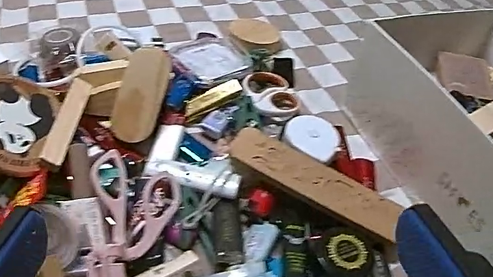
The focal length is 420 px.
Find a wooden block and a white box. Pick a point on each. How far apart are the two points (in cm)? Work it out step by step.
Wooden block: at (140, 97), depth ≈ 35.9 cm
White box: at (421, 134), depth ≈ 34.6 cm
Offset across the image ≈ 25.2 cm
Depth offset = 35.9 − 34.6 = 1.3 cm
Distance = √(offset across the image² + depth offset²) = √(25.2² + 1.3²) = 25.2 cm
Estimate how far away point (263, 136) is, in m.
0.362
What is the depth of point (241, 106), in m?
0.392
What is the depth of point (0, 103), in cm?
31.5
